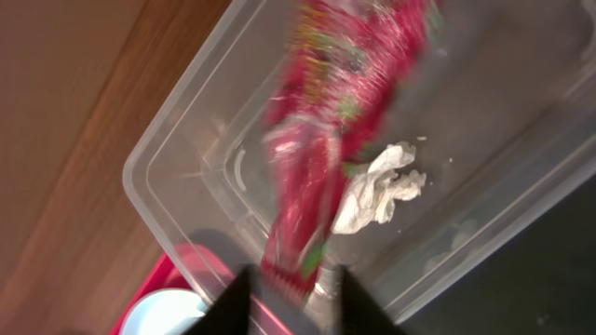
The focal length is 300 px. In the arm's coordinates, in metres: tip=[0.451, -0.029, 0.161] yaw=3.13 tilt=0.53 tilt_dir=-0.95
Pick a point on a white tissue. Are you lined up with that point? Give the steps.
White tissue: pixel (377, 186)
Spot straight below the gripper: (356, 213)
Offset right in the image: about 0.015 m
Offset up in the image: about 0.020 m
Image right, in the arm's axes = (cos(yaw), sin(yaw)) = (cos(3.13), sin(3.13)) = (-1.000, 0.012)
Image up, in the arm's axes = (-sin(yaw), cos(yaw)) = (-0.012, -1.000)
Move = offset right * image right + offset up * image up = 0.015 * (-1.000, 0.012) + 0.020 * (-0.012, -1.000) = (-0.015, -0.020) m
Target = tip + move = (0.451, -0.029) + (-0.015, -0.020) = (0.436, -0.049) m
Length of the move = sqrt((-0.015)^2 + (-0.020)^2) = 0.025 m
Lined up (within 0.02 m)? 0.025 >= 0.02, so no
